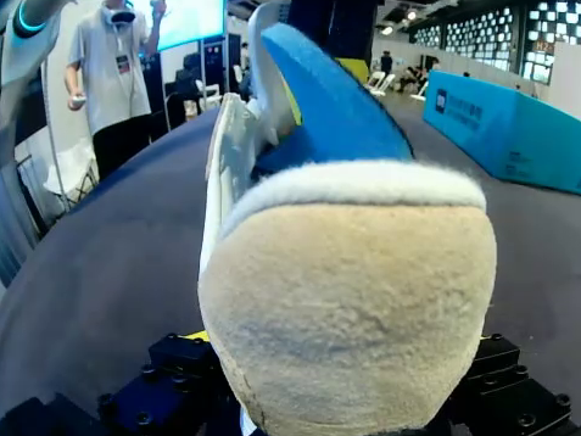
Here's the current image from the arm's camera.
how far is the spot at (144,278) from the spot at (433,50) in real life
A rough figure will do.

Roughly 712 centimeters.

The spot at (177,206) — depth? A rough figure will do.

26 centimeters or so.

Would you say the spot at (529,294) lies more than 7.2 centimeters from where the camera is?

Yes

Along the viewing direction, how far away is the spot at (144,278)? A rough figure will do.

I'd say 18 centimeters.

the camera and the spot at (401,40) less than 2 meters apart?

No

